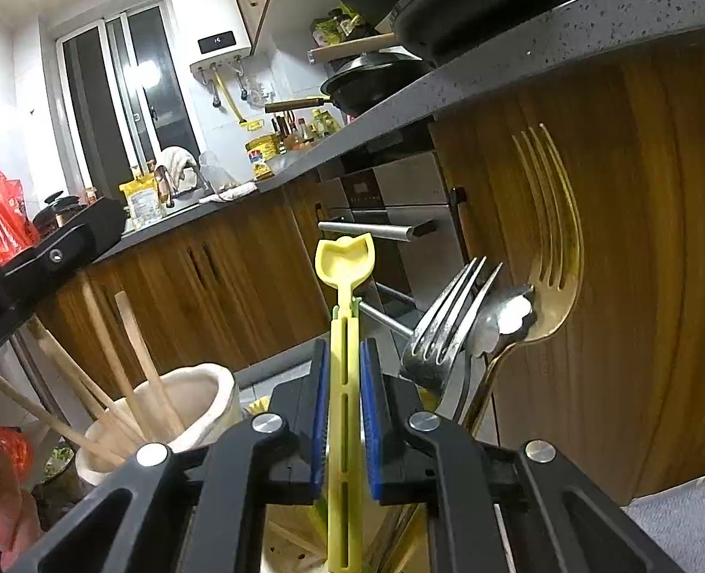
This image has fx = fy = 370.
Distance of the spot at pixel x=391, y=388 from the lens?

The spot at pixel x=391, y=388 sits about 99 mm away.

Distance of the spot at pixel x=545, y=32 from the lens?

The spot at pixel x=545, y=32 sits about 206 mm away.

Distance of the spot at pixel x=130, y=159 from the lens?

The spot at pixel x=130, y=159 sits about 1760 mm away.

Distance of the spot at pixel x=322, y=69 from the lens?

The spot at pixel x=322, y=69 sits about 1672 mm away.

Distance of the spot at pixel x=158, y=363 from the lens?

The spot at pixel x=158, y=363 sits about 1388 mm away.

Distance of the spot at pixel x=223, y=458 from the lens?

The spot at pixel x=223, y=458 sits about 69 mm away.

